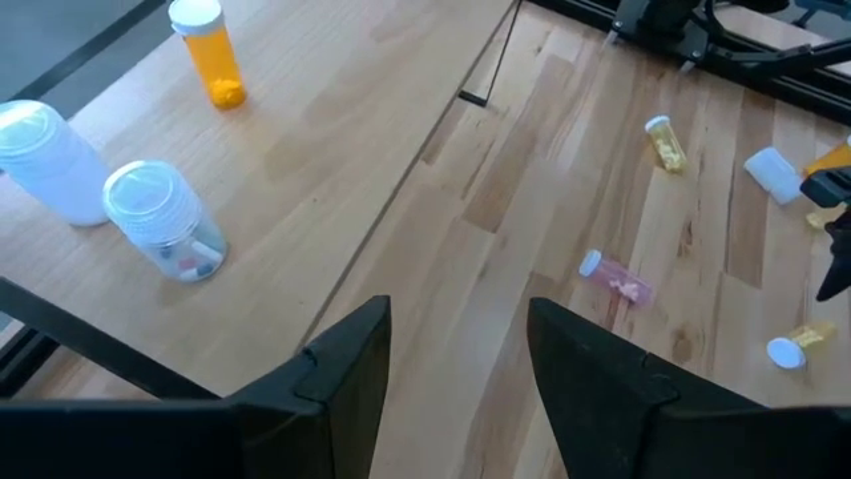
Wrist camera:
If the gripper traveled in a straight line from the camera to each object, which trip would be shorter, the pink bottle at (x=601, y=270) or the white bottle at (x=51, y=161)? Answer: The white bottle.
If the camera image were flipped horizontally, on which side of the white bottle at (x=51, y=161) would the pink bottle at (x=601, y=270) appear, left or right? Answer: Left.
Suppose the picture is rotated 360 degrees. Which side of the gripper would the pink bottle at (x=601, y=270) then be on, right or left? Answer: Right.
Starting at the camera, which would the arm touch after the longer straight move, the white bottle at (x=51, y=161) or the pink bottle at (x=601, y=270)? Answer: The pink bottle.
